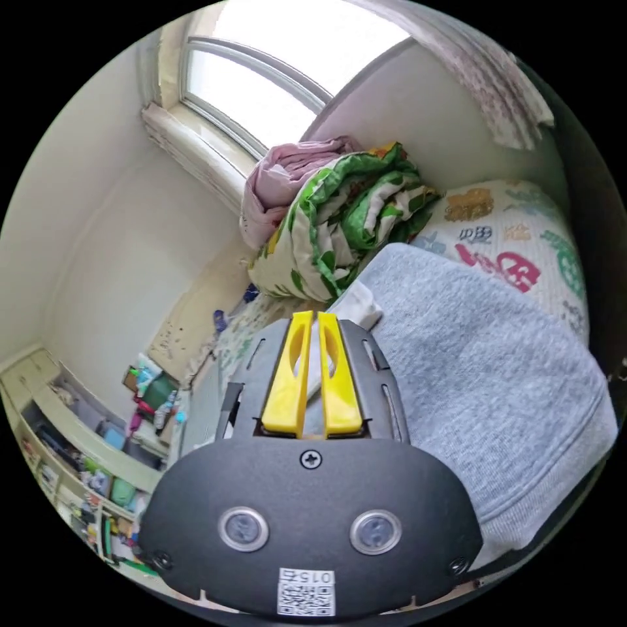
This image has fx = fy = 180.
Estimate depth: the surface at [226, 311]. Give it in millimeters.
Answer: Roughly 2303 millimeters.
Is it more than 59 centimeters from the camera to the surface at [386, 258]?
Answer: No.
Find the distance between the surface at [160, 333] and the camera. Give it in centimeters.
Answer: Roughly 203.8 centimeters.
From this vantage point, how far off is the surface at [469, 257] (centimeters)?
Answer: Roughly 32.1 centimeters.
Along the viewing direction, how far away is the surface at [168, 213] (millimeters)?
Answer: Roughly 1873 millimeters.
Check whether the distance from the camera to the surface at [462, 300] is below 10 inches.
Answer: Yes.
